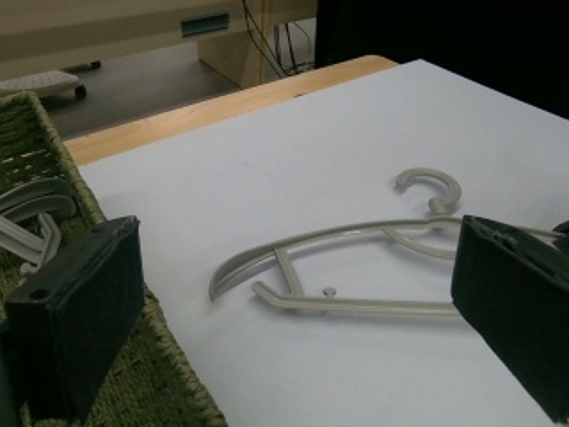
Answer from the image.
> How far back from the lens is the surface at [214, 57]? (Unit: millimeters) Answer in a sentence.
Seen from the camera, the surface at [214, 57] lies at a depth of 1996 millimeters.
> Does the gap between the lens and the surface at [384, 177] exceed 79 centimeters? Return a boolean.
False
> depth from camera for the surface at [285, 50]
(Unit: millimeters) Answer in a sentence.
In camera coordinates, the surface at [285, 50] has a depth of 1891 millimeters.
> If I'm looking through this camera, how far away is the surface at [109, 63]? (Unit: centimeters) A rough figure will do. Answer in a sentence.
The estimated depth of the surface at [109, 63] from the camera is 199 centimeters.
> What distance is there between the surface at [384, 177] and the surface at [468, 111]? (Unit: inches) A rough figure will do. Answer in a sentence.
The direct distance between the surface at [384, 177] and the surface at [468, 111] works out to 9 inches.
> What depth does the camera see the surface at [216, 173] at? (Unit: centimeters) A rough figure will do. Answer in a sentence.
The camera is separated from the surface at [216, 173] by 42 centimeters.
